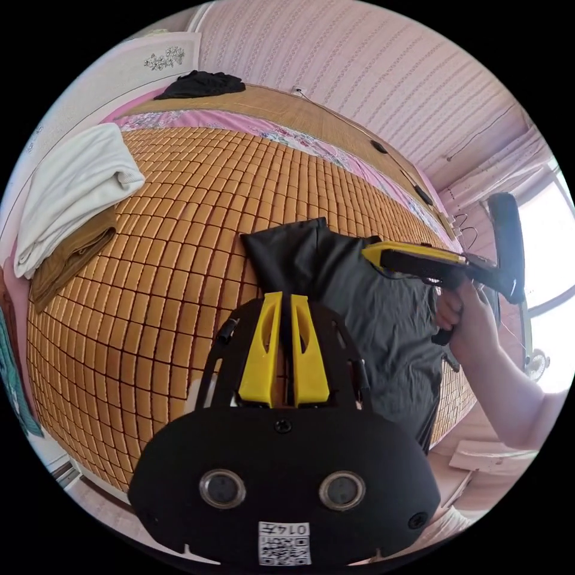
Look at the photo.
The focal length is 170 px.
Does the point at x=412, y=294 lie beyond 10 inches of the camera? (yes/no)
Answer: yes
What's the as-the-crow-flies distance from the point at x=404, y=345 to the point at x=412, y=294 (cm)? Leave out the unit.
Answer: 14.7
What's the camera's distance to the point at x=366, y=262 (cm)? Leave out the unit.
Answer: 33.1
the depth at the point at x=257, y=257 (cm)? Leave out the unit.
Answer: 24.2
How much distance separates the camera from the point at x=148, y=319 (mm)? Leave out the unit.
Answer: 173
